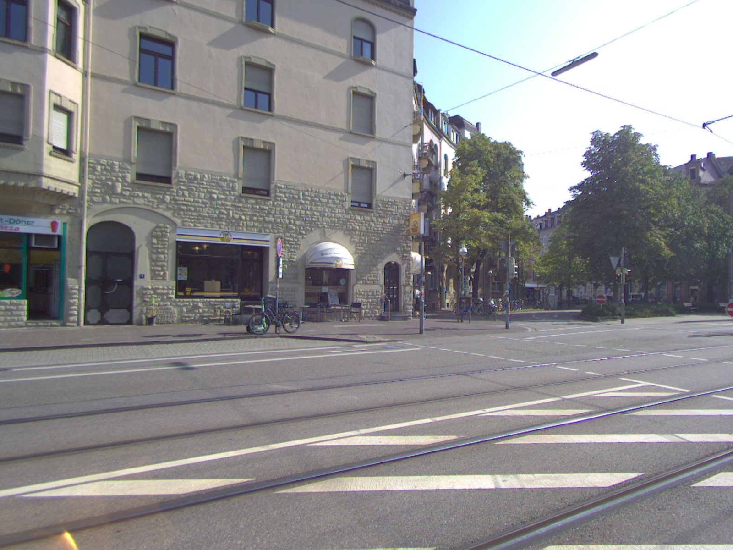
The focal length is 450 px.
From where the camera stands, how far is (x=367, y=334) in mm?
15323

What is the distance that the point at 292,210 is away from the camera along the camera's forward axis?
20.0 m

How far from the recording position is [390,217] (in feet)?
73.5

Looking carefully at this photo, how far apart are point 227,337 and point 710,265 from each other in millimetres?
46173

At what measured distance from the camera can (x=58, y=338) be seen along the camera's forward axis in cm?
1272

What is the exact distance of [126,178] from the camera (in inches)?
667

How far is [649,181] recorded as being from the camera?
3037 centimetres

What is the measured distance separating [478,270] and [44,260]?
3871 centimetres

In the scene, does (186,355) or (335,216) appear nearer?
(186,355)

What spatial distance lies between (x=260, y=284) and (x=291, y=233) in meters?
2.54

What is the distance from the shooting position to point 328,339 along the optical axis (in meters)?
14.6

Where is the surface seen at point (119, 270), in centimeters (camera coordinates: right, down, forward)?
(-894, -15, 1700)

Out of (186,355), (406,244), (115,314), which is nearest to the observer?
(186,355)

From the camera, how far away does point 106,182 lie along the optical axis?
16660 mm

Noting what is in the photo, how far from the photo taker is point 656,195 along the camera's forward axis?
99.8 ft

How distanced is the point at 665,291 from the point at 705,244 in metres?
30.6

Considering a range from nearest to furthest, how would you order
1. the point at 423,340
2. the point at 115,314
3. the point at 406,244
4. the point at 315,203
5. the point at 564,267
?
the point at 423,340 → the point at 115,314 → the point at 315,203 → the point at 406,244 → the point at 564,267

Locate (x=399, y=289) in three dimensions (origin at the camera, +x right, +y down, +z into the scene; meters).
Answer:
(1.68, 0.71, 22.53)

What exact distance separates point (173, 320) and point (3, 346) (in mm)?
6043

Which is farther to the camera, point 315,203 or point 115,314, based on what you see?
point 315,203

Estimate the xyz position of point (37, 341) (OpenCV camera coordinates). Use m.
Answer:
(-8.54, 1.66, 12.28)

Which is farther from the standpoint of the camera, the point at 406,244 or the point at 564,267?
the point at 564,267

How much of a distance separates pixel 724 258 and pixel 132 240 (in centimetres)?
4349
